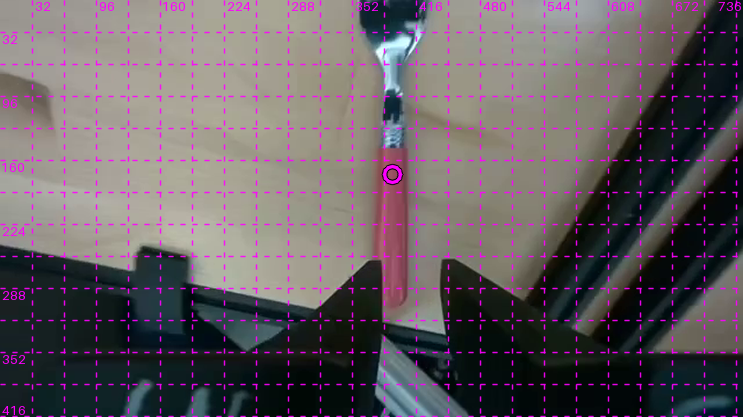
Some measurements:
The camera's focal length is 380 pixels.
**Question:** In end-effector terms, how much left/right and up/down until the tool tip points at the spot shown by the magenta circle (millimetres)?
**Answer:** Left: 1 millimeter and up: 8 millimeters

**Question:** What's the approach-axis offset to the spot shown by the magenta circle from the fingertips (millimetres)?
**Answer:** 82 millimeters

